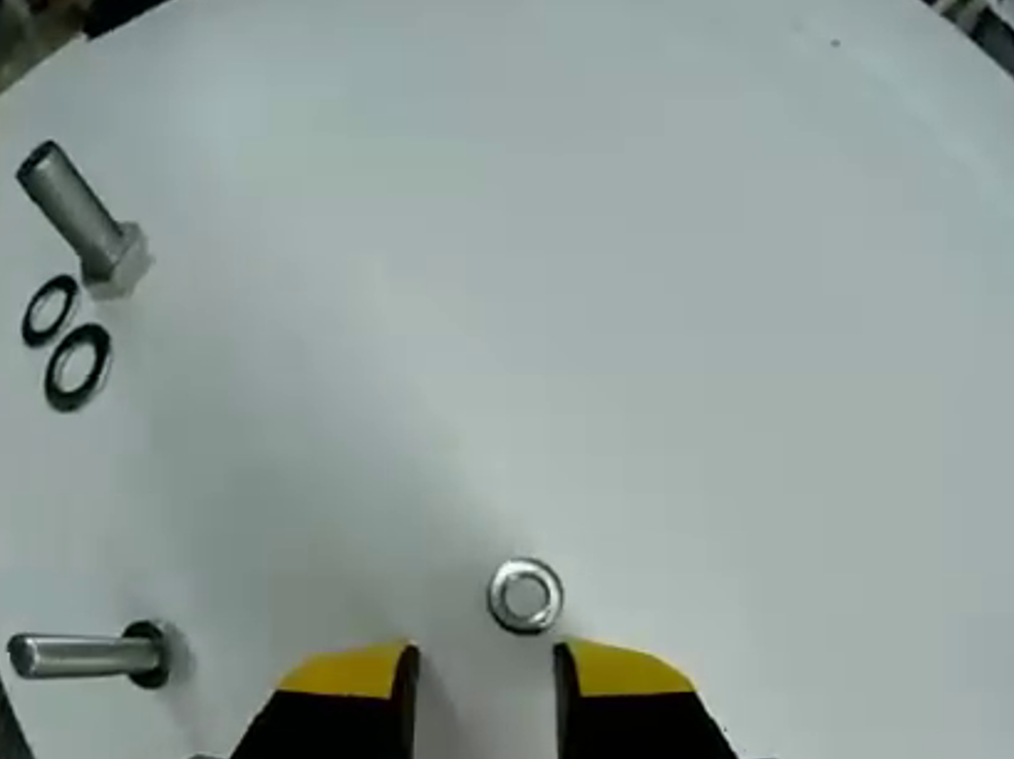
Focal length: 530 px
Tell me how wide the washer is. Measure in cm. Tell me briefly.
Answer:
Roughly 2.0 centimeters.
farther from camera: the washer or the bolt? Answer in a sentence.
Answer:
The washer lies farther out.
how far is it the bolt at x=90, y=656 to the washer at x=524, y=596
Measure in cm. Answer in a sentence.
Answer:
It comes to 11.1 centimeters.
